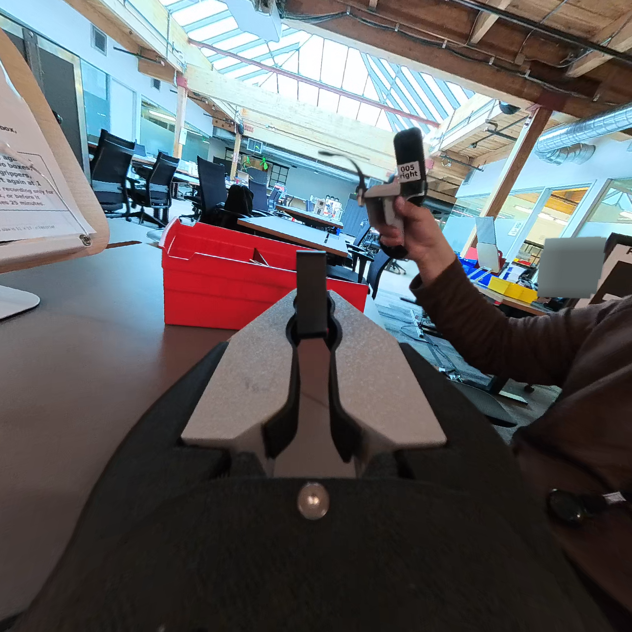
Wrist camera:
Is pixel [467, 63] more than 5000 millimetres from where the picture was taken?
no
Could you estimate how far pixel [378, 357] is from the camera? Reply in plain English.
About 88 millimetres.
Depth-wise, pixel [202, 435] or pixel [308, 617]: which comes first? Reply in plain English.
Looks like pixel [308, 617].
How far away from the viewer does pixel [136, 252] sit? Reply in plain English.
The depth is 546 millimetres.
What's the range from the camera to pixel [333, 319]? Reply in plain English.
Depth: 106 millimetres.
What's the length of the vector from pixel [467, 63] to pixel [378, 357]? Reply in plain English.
approx 4887 millimetres
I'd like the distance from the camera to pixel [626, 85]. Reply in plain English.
I'd estimate 3192 millimetres.
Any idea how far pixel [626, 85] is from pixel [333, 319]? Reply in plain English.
~5581 millimetres
